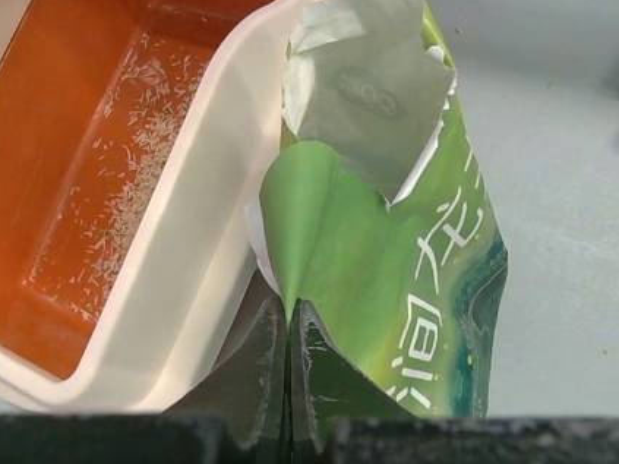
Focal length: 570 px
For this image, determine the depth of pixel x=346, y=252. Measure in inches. 6.7 in
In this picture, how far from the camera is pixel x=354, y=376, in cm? 9.5 cm
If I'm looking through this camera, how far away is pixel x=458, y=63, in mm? 459 mm
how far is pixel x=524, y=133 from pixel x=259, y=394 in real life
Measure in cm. 39.6 cm
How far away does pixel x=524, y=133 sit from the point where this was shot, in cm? 43.1 cm
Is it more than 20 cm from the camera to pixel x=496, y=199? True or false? True
